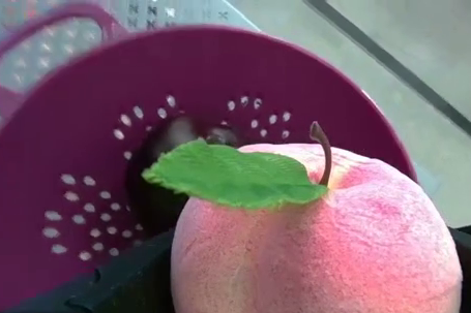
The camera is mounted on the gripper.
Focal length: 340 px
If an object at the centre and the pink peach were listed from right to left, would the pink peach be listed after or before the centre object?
Before.
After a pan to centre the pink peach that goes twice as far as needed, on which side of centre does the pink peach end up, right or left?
Left.
